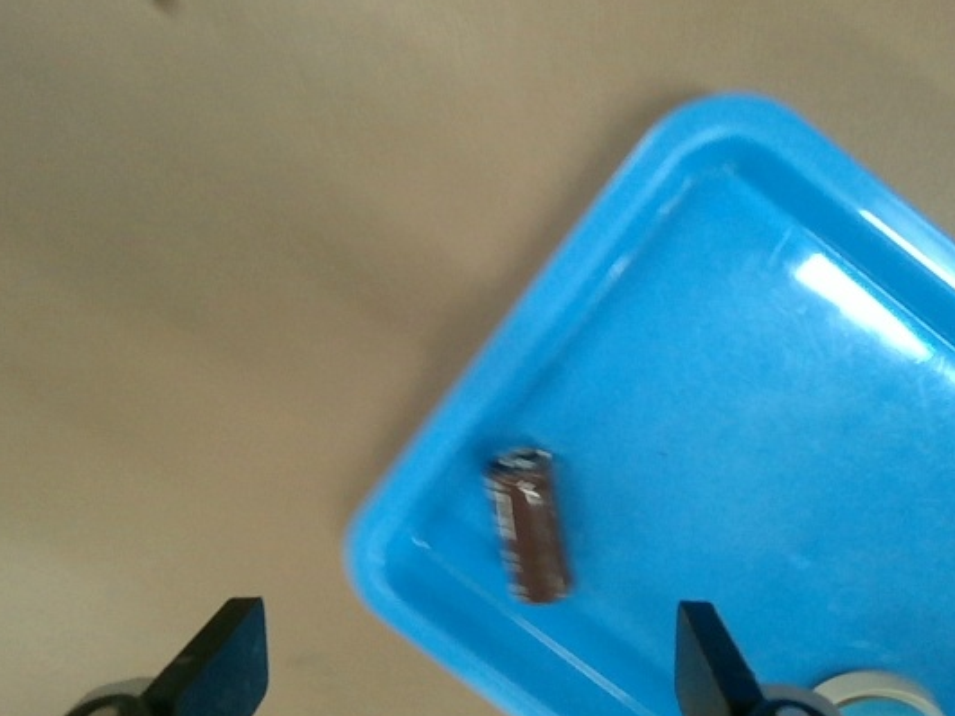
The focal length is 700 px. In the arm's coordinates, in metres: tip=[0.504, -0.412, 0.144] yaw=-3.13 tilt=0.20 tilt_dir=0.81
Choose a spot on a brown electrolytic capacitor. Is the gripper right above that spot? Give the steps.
Brown electrolytic capacitor: pixel (527, 522)
Going straight down, the gripper lands at: (533, 449)
Offset right in the picture ≈ -0.001 m
Offset up in the picture ≈ -0.024 m
Picture right, in the arm's axes = (cos(yaw), sin(yaw)) = (cos(-3.13), sin(-3.13)) = (-1.000, -0.012)
Picture up, in the arm's axes = (-sin(yaw), cos(yaw)) = (0.012, -1.000)
Move = offset right × picture right + offset up × picture up = -0.001 × (-1.000, -0.012) + (-0.024) × (0.012, -1.000) = (0.001, 0.024) m
Target = tip + move = (0.504, -0.412) + (0.001, 0.024) = (0.505, -0.388) m
Length of the move = √(0.001² + 0.024²) = 0.024 m
Lined up (within 0.02 m)? 0.024 ≥ 0.02, so no
